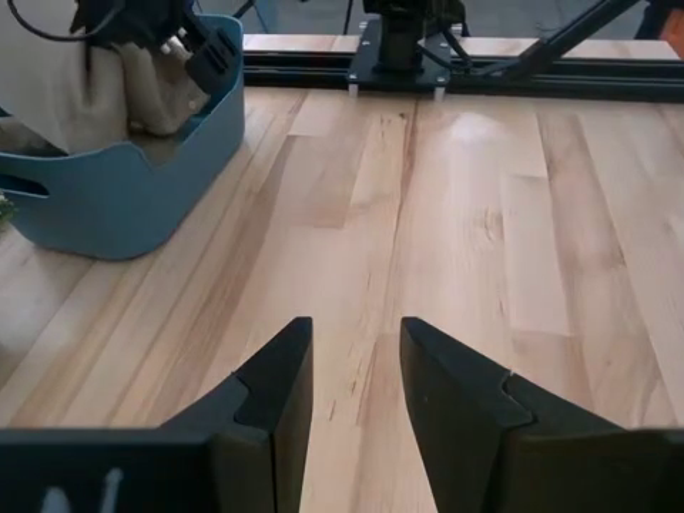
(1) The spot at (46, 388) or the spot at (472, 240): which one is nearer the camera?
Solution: the spot at (46, 388)
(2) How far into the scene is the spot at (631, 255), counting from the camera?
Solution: approximately 38.2 centimetres
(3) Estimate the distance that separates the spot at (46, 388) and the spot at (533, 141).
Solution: approximately 50.2 centimetres
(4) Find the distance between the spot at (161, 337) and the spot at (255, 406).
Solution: approximately 29.7 centimetres
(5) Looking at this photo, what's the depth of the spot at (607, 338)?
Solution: approximately 32.6 centimetres
